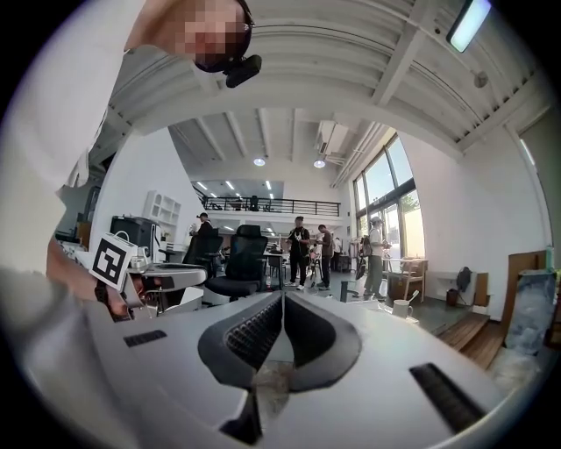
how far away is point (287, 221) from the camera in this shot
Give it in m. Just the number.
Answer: 6.699
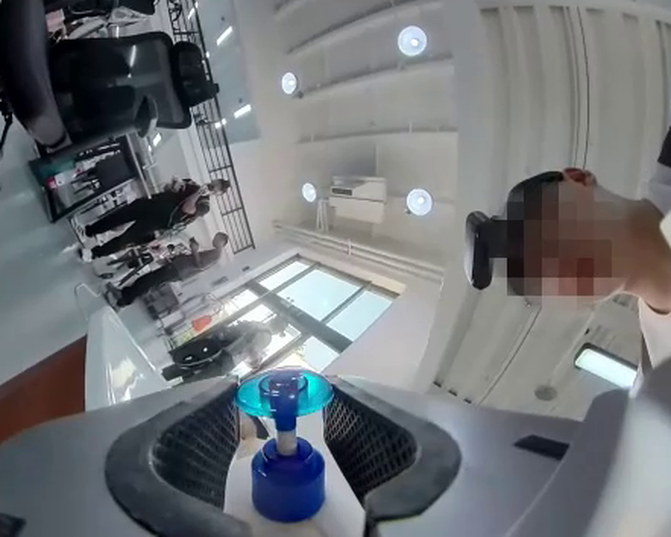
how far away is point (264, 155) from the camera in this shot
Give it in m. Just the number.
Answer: 6.288
